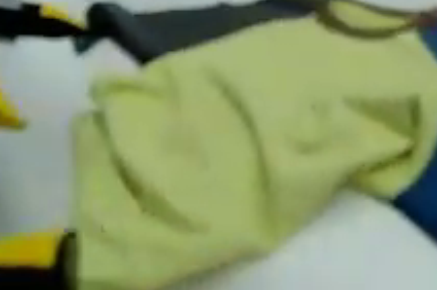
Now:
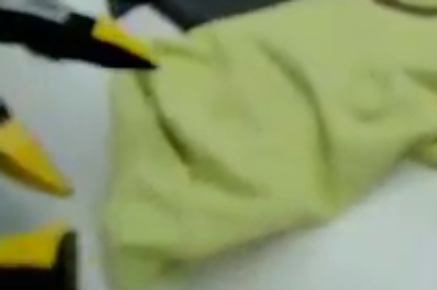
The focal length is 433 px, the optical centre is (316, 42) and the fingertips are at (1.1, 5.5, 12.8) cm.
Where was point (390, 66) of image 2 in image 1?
[330, 96]
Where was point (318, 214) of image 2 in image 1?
[258, 247]
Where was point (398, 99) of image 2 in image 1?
[337, 129]
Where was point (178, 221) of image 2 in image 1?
[123, 257]
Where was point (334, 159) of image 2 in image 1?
[274, 192]
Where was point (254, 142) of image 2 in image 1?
[199, 177]
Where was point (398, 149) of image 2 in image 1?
[336, 179]
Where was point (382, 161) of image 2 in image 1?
[320, 192]
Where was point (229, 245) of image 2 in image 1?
[173, 280]
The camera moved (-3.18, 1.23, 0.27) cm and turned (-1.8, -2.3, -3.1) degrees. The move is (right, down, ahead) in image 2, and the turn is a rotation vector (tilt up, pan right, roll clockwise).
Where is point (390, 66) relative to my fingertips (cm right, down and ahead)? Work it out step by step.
In image 1: (330, 96)
Lens distortion: small
Without the rotation = (330, 96) rotated by (1.8, 2.3, 3.1) degrees = (345, 83)
Shift in x = 345 - 390 = -45 px
Pixels from centre = 345 - 316 = 29 px
Depth = (focal length * move right - pixels from centre * move ahead) / shift = (433 * (-3.18) - 29 * 0.27) / (-45) = (-1376.94 - 7.83) / (-45) = -1384.77 / (-45) = 30.8 cm
Right of the camera = (x - centre x) * depth / focal length = (390 - 316) * 30.8 / 433 = 5.3 cm
Down from the camera = (y - centre y) * depth / focal length = (66 - 42) * 30.8 / 433 = 1.7 cm
From the fingertips = (right, down, depth) - fingertips = (5.3, 1.7, 30.8) - (1.1, 5.5, 12.8) = (4.2, -3.8, 18.0) cm
Between the fingers? no
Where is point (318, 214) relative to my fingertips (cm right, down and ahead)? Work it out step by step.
In image 1: (258, 247)
Lens distortion: too large to triangulate
Depth ~ 23.2 cm
Right of the camera ~ 0.1 cm
Down from the camera ~ 9.8 cm
From the fingertips = (right, down, depth) - fingertips = (0.1, 9.8, 23.2) - (1.1, 5.5, 12.8) = (-1.0, 4.3, 10.4) cm
Between the fingers? no
